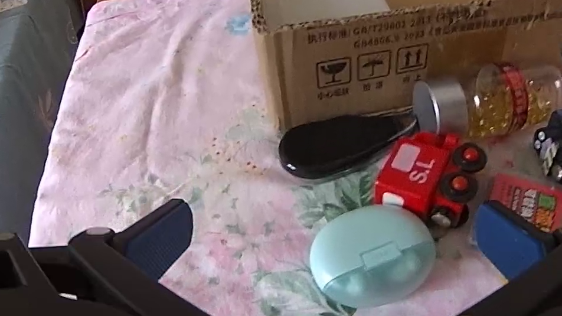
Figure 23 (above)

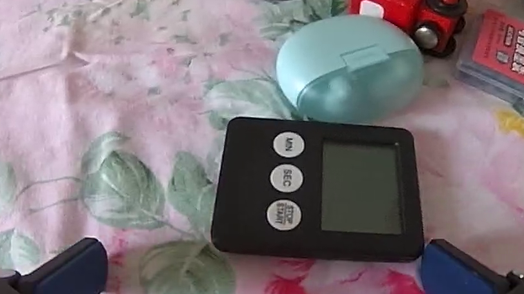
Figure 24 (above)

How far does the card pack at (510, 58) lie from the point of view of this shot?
19.5 centimetres

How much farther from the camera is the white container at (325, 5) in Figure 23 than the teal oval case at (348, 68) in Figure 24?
11.0 centimetres

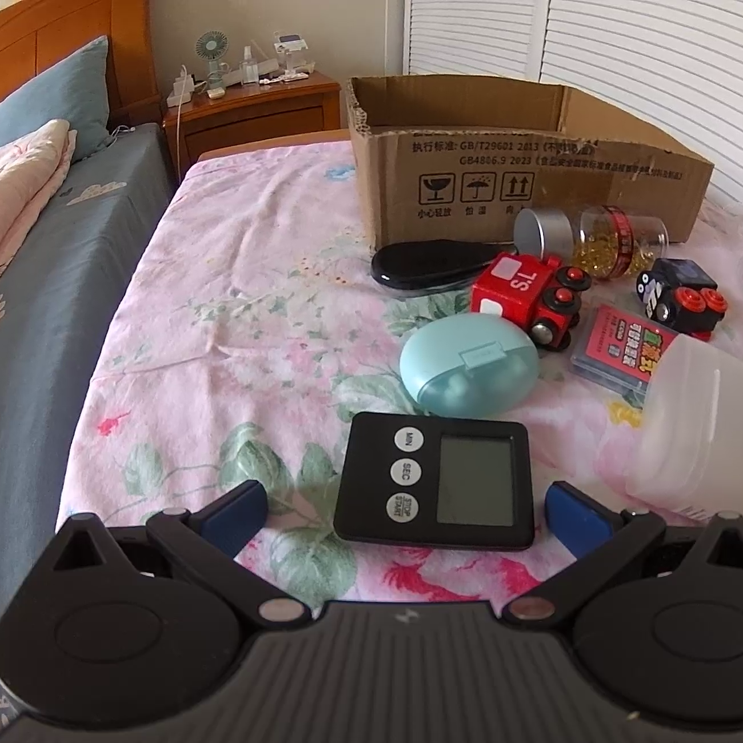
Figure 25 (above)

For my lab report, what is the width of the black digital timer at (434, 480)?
6.8 centimetres

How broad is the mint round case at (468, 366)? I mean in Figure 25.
5.8 centimetres

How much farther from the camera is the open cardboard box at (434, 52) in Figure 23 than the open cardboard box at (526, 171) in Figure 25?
4.5 centimetres

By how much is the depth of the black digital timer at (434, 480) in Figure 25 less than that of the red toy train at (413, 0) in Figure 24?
4.4 centimetres

